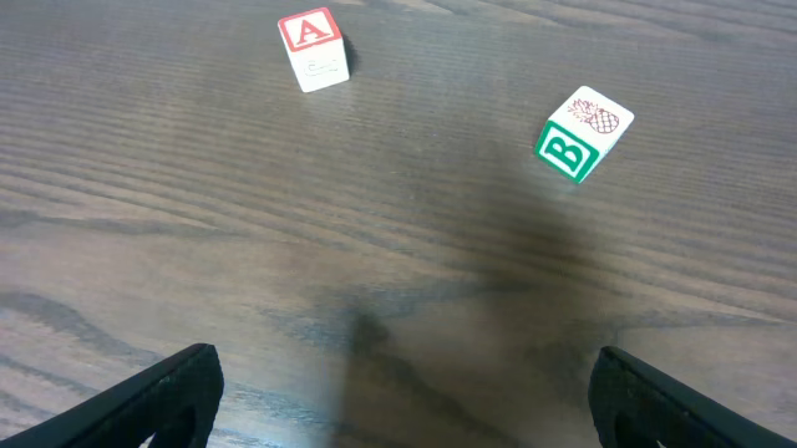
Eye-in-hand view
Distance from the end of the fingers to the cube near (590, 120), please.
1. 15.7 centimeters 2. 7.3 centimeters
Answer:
1
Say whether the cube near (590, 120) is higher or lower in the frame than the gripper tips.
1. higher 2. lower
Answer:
1
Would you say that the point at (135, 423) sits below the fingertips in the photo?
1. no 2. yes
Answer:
2
